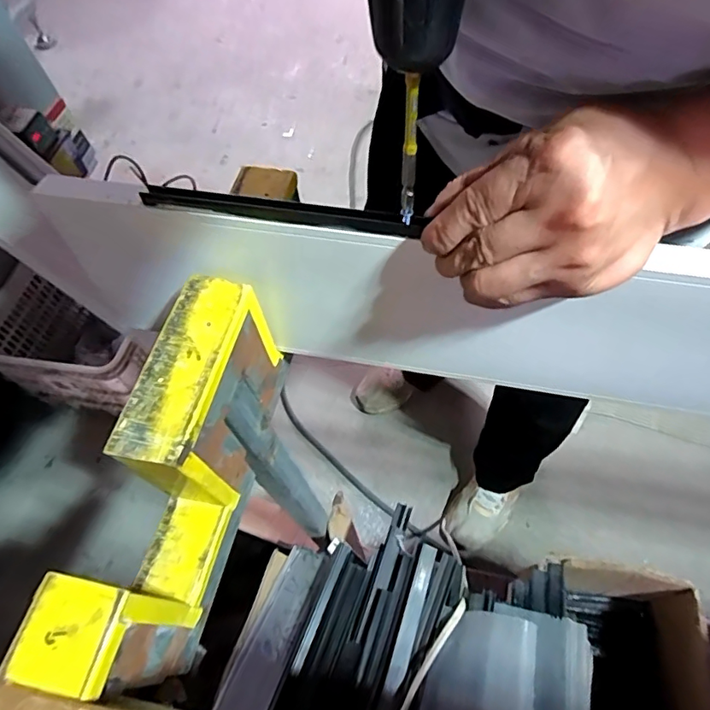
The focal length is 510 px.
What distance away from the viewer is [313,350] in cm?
39.7

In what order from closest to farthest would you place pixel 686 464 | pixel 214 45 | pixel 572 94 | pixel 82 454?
1. pixel 572 94
2. pixel 686 464
3. pixel 82 454
4. pixel 214 45

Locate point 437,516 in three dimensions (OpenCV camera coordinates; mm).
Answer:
(181, 352, 1116)

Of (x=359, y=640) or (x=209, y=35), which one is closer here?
(x=359, y=640)

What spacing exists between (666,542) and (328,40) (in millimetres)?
2051

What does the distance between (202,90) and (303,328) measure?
2009 mm

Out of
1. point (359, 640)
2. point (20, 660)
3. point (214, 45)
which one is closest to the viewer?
point (20, 660)

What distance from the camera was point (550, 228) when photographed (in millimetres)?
218

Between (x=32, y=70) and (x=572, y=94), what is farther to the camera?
(x=32, y=70)

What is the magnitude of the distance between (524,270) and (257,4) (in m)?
2.546

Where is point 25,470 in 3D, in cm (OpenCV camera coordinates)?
(-79.3, 27.7, 128.5)

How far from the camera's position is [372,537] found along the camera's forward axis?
1.093 m

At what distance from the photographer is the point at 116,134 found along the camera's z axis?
190.6 cm

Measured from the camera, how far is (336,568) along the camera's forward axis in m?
0.627

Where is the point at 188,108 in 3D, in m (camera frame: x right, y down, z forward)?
(-0.636, -0.947, 1.964)

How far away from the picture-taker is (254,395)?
0.381 metres

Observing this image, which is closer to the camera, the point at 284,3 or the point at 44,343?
the point at 44,343

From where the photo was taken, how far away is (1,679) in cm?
22.9

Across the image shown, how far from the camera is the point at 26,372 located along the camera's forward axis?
3.739 ft

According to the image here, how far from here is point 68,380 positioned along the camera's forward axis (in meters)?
1.176

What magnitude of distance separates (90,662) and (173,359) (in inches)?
5.98

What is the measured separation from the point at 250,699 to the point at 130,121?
6.573ft

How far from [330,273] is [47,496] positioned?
1.212m
